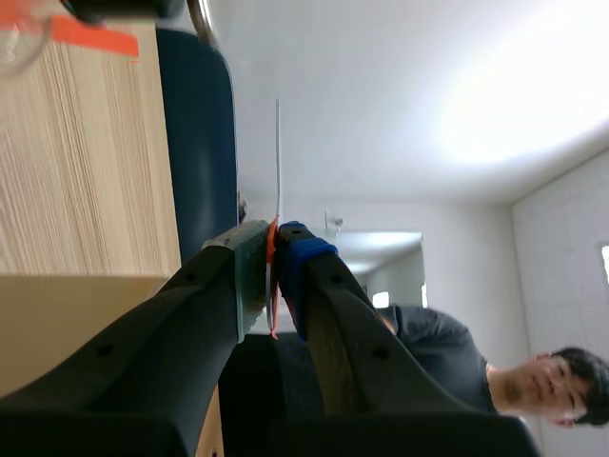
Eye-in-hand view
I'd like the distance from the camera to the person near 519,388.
94.3 cm
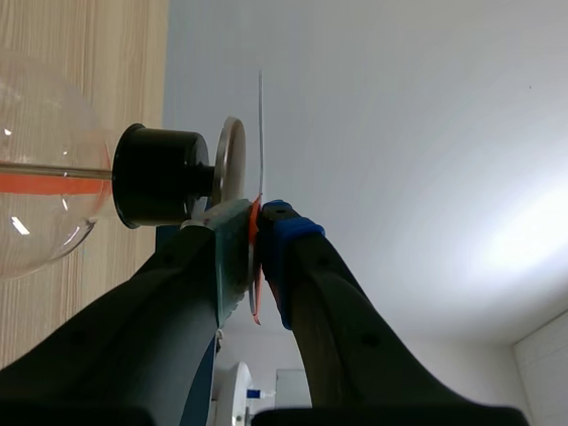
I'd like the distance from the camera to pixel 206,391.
61.8 cm
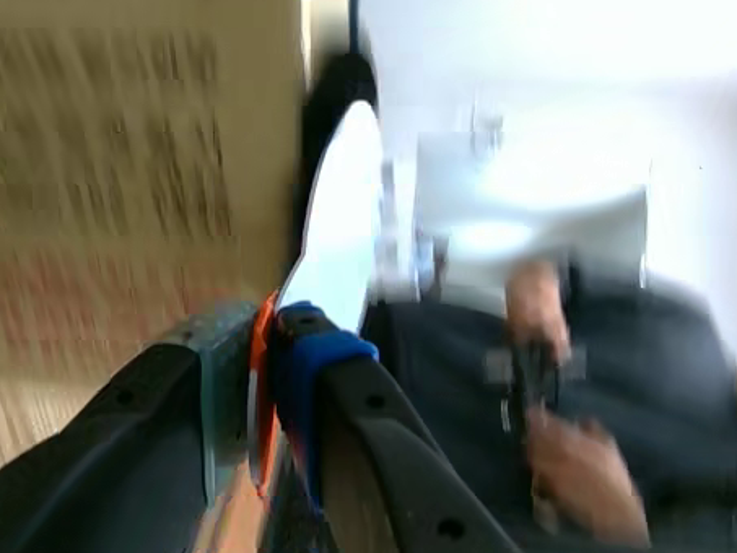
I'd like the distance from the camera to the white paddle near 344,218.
15.8 cm
